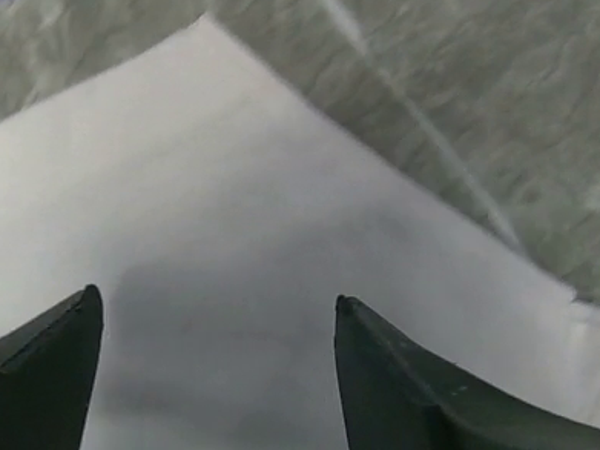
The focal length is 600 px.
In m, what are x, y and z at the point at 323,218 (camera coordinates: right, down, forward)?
(0.006, -0.002, 0.167)

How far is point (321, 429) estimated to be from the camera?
162 millimetres

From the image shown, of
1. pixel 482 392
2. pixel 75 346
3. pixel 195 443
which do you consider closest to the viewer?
pixel 482 392

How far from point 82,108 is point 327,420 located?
0.109 metres

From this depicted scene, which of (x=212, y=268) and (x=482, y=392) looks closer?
(x=482, y=392)

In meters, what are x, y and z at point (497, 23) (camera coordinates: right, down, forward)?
(0.055, -0.056, 0.175)

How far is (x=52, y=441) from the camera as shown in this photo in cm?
10.9

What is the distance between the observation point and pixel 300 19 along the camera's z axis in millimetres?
170

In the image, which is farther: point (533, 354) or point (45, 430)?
point (533, 354)

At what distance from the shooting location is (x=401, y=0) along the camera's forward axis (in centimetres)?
17.3

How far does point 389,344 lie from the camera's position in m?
0.110

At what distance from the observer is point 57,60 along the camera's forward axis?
16.4 cm

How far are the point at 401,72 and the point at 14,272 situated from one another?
0.397ft

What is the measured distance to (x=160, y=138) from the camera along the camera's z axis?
165 mm

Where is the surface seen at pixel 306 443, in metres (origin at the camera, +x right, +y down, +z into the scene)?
(0.002, 0.059, 0.162)

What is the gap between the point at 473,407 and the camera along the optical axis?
0.084m

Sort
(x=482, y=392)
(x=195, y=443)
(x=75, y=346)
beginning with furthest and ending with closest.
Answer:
(x=195, y=443)
(x=75, y=346)
(x=482, y=392)

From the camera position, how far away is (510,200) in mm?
171

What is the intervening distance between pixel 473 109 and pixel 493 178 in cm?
2.0

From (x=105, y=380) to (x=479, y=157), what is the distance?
12.0 cm

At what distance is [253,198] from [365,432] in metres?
0.073

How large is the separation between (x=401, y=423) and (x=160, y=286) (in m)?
0.089

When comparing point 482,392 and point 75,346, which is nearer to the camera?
point 482,392
